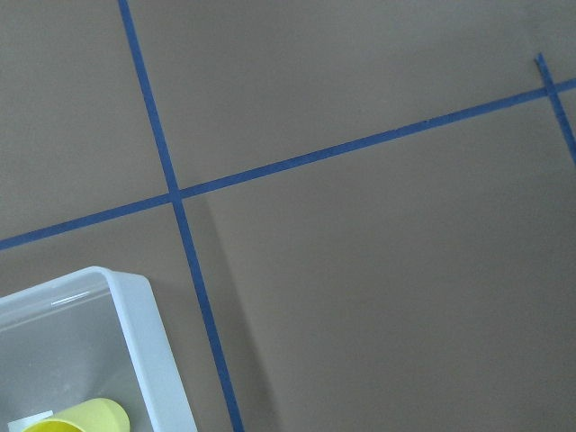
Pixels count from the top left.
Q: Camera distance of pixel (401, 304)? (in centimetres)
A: 40.2 cm.
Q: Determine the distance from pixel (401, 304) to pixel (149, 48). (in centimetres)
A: 35.9 cm.
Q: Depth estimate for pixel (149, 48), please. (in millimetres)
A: 426 mm.
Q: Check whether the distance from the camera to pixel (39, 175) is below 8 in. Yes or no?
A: No.
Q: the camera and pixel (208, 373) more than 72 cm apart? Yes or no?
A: No.
